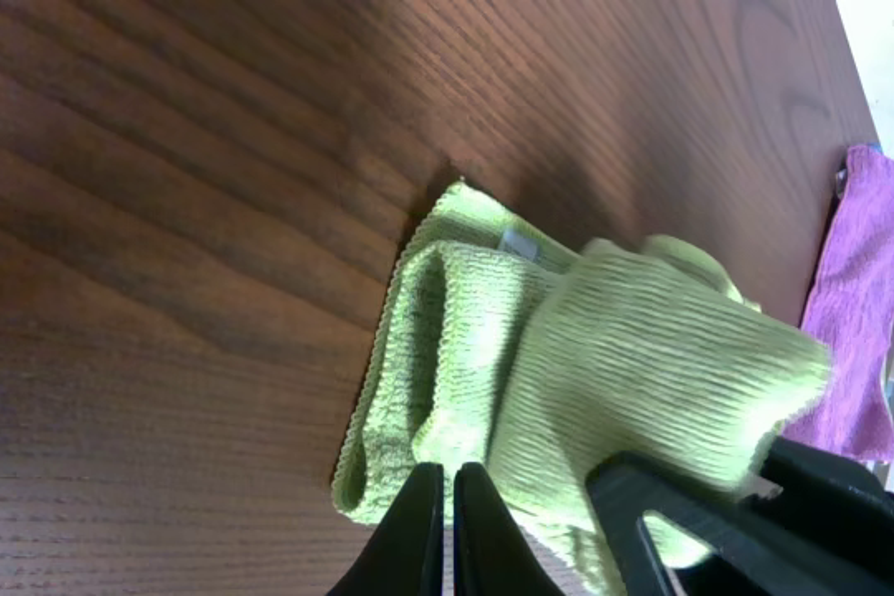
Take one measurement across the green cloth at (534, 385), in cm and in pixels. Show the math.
Real size: about 10.7 cm
Edges: (377, 340), (760, 451)
Apparent size = sqrt((760 - 377)^2 + (451 - 340)^2) = 399 px
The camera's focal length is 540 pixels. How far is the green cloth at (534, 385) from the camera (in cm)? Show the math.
Distance from the camera = focal length * real size / apparent size = 540 * 10.7 / 399 = 14.5 cm
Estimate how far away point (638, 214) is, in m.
0.264
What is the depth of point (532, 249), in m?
0.203
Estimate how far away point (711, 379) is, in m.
0.126
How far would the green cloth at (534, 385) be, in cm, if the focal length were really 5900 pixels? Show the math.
Distance from the camera = focal length * real size / apparent size = 5900 * 10.7 / 399 = 158.2 cm
